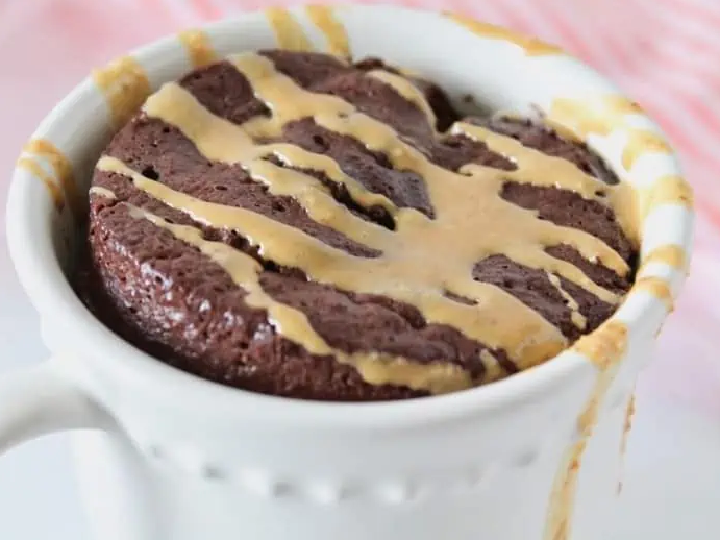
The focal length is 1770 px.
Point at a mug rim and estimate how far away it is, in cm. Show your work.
Pixel: (267, 406)
Opposite edges: (17, 265), (652, 333)
Apparent size = √((652 − 17)² + (333 − 265)²) = 639 px
Actual size ≈ 8.6 cm
Depth = focal length × actual size / apparent size = 1770 × 8.6 / 639 = 23.8 cm
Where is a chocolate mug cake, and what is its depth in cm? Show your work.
Pixel: (350, 234)
Opposite edges: (92, 213), (634, 254)
Apparent size = √((634 − 92)² + (254 − 213)²) = 544 px
Actual size ≈ 7.9 cm
Depth = focal length × actual size / apparent size = 1770 × 7.9 / 544 = 25.7 cm
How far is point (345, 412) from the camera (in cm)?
22.7
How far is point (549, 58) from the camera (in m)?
0.296
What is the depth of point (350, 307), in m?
0.242
